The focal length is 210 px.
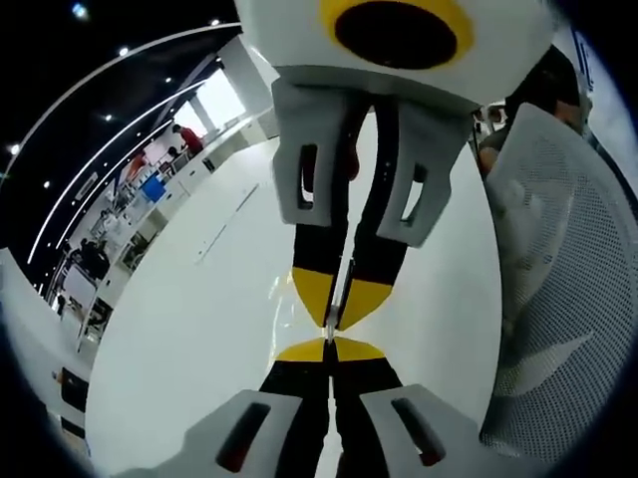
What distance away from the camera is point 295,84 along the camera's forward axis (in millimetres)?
65

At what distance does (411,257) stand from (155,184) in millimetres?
2604

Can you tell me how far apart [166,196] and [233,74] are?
3.594m

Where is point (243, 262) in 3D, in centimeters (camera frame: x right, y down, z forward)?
(-15.4, 4.6, 38.2)

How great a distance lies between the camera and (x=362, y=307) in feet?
0.371

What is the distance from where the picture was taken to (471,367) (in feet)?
0.455

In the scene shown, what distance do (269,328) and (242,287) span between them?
0.349ft

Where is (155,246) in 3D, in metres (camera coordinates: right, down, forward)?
(-0.773, 0.036, 0.735)

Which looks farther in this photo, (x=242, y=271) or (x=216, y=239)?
(x=216, y=239)

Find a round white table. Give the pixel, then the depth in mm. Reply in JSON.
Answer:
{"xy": [189, 330], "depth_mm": 315}

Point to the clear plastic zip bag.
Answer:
[336,299]

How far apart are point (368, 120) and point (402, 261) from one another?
71.4cm

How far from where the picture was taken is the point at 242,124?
2.884m

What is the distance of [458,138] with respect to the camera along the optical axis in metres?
0.066

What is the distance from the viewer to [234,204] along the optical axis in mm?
589

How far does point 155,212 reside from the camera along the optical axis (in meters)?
1.893

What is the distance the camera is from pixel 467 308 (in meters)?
0.181

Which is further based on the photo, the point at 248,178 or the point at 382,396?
the point at 248,178

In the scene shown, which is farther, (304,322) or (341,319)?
(304,322)

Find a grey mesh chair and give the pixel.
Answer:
(558, 299)
